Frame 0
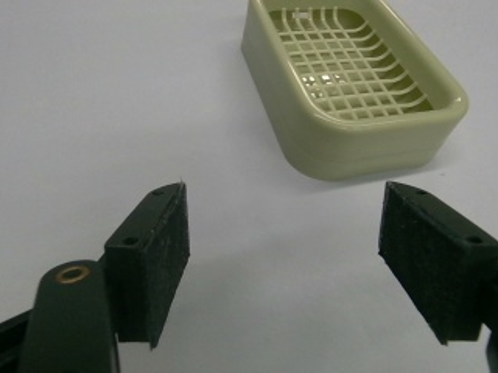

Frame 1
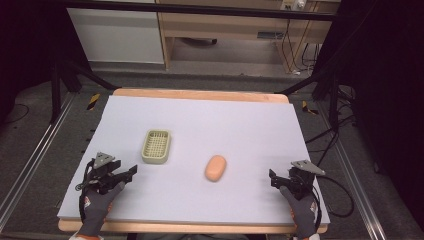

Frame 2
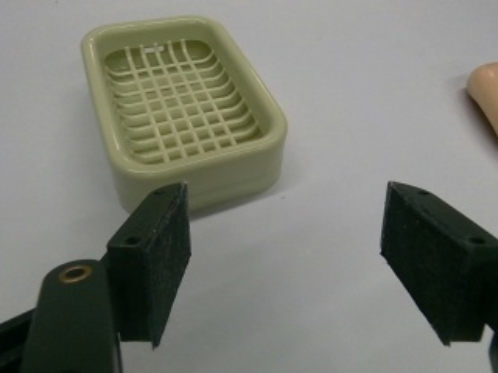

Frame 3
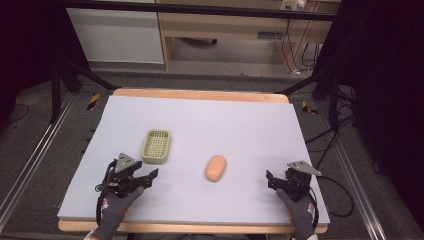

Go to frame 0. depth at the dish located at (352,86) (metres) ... 0.178
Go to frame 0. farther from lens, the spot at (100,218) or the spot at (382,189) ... spot at (382,189)
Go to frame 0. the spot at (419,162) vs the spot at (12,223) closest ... spot at (12,223)
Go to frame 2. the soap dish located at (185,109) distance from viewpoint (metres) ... 0.188
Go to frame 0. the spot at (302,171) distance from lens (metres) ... 0.163
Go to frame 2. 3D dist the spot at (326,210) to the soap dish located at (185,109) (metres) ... 0.094
